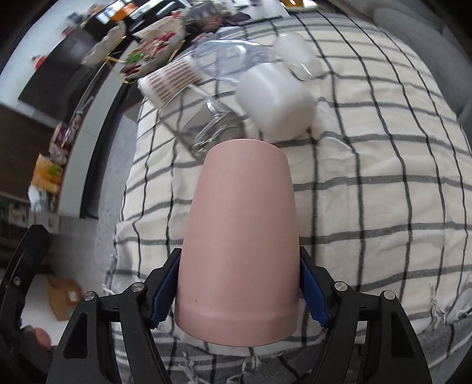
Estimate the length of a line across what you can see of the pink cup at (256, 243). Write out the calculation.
Physical span ≈ 6.5 cm
Opposite edges: (184, 239), (298, 246)
Apparent span = √((298 - 184)² + (246 - 239)²) = 114 px
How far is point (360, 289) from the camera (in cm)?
13.1
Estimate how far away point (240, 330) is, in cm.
7.1
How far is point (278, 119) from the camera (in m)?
0.148
